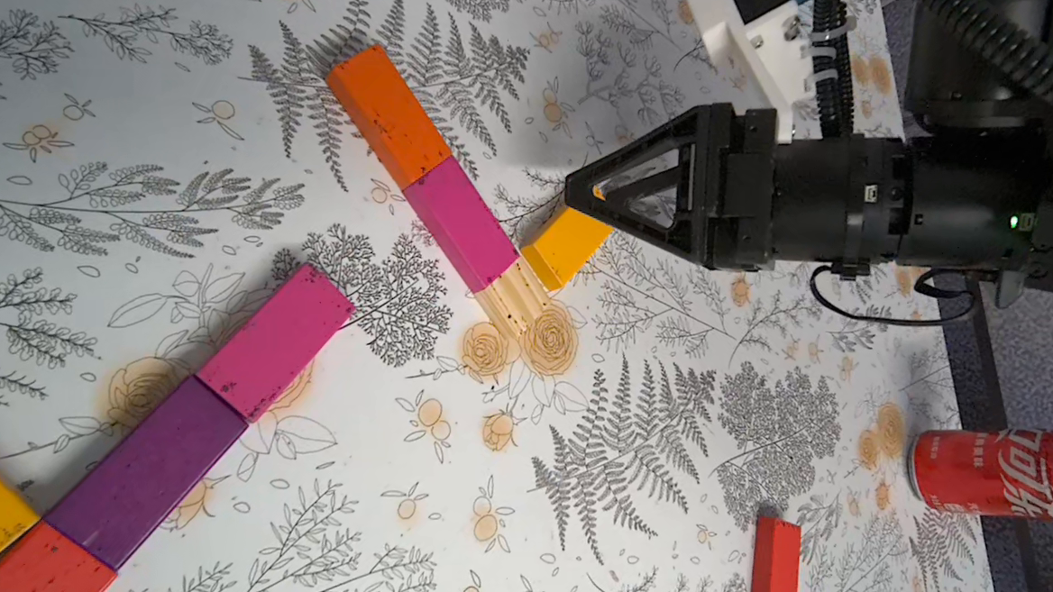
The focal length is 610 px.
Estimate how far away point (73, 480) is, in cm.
21.6
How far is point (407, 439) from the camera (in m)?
0.287
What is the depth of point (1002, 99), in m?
0.230
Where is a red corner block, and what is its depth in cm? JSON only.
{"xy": [775, 534], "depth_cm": 40.6}
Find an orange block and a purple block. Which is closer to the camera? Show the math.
Orange block: pixel (367, 84), depth ~ 28.8 cm
Purple block: pixel (114, 508), depth ~ 20.9 cm
Comparison: 20.9 < 28.8
Answer: purple block
